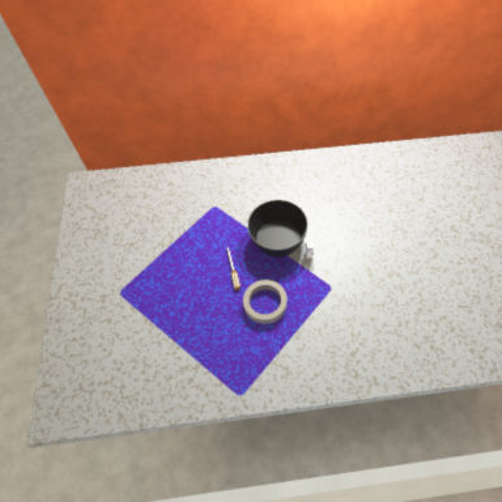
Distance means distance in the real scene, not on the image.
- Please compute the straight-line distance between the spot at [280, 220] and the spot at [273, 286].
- 0.206m
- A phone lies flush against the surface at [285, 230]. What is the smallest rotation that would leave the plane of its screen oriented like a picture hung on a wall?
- 89°
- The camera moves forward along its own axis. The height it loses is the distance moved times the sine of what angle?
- 59°
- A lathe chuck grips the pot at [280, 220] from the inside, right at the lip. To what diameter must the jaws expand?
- 0.144m
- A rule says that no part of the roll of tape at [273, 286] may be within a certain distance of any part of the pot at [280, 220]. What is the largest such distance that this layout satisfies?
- 0.065m
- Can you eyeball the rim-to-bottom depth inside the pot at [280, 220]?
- 0.064m
